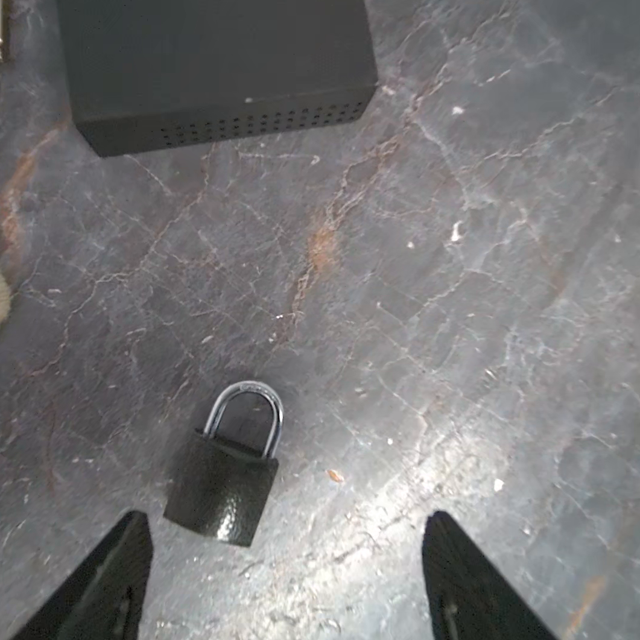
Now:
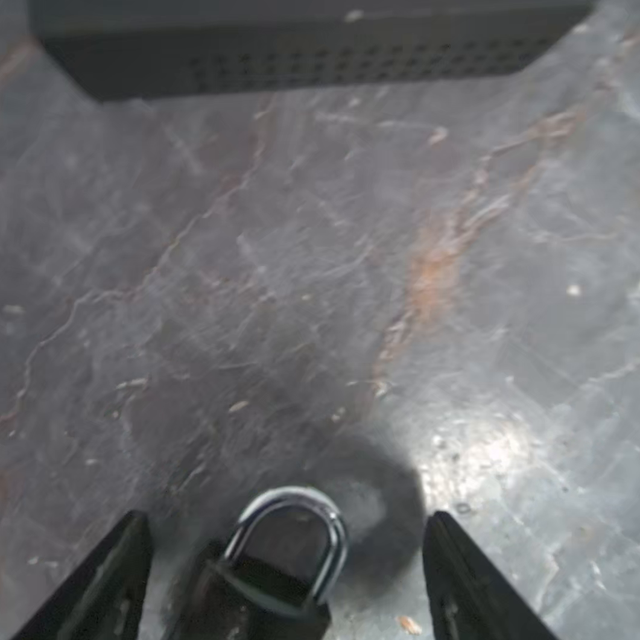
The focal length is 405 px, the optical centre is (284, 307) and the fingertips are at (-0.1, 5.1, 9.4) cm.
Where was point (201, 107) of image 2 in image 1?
[168, 155]
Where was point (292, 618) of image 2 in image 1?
[255, 462]
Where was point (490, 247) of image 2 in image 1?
[355, 223]
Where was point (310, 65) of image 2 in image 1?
[231, 126]
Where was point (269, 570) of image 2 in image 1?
[236, 443]
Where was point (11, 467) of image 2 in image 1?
[57, 396]
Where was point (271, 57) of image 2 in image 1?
[207, 123]
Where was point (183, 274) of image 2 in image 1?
[165, 257]
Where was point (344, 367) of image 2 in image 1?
[273, 306]
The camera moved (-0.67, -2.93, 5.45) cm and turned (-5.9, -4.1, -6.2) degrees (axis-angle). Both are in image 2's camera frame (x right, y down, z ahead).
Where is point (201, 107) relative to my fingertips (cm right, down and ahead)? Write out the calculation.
In image 1: (168, 155)
Lens distortion: small, but non-square pixels can throw off triangulation
Depth ≈ 9.3 cm
Right of the camera ≈ -1.9 cm
Down from the camera ≈ -4.3 cm
From the fingertips = (right, down, depth) - fingertips = (-1.9, -4.3, 9.3) - (-0.1, 5.1, 9.4) = (-1.8, -9.4, -0.1) cm
Between the fingers? no
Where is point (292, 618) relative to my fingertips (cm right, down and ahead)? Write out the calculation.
In image 1: (255, 462)
Lens distortion: small
With the camera's turn undone = (255, 462) rotated by (5.9, 4.1, 6.2) degrees = (271, 413)
Disparity in y = 413 - 618 = -205 px
Pixels from centre = 413 - 307 = 106 px
Depth = (focal length · move down - pixels from centre · move ahead) / disparity = (405 · (-2.93) - 106 · 5.45) / (-205) = (-1186.65 - 577.7) / (-205) = -1764.35 / (-205) = 8.6 cm
Right of the camera ≈ 0.2 cm
Down from the camera ≈ 6.2 cm
From the fingertips = (right, down, depth) - fingertips = (0.2, 6.2, 8.6) - (-0.1, 5.1, 9.4) = (0.3, 1.1, -0.8) cm
Between the fingers? yes
